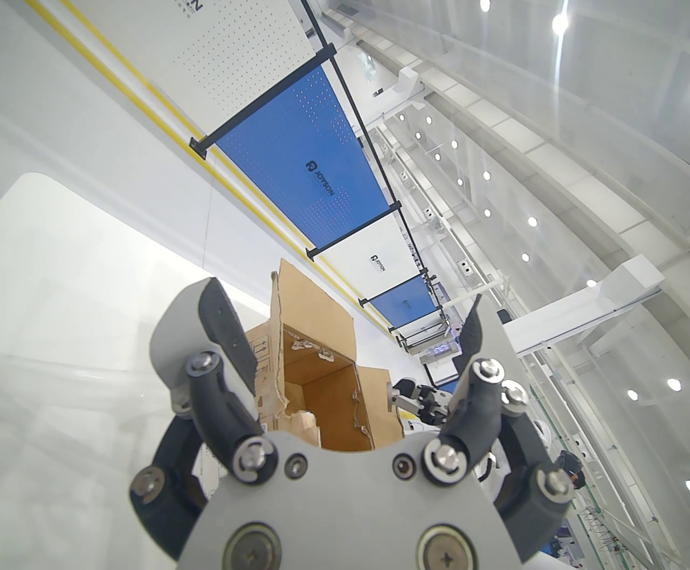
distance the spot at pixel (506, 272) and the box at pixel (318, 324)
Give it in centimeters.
About 761 centimeters.

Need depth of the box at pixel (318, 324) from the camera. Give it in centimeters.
It's about 51 centimeters away.

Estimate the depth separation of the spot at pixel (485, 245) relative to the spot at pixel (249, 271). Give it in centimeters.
My estimate is 538 centimeters.

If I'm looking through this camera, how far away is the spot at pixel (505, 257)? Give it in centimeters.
It's 697 centimeters away.

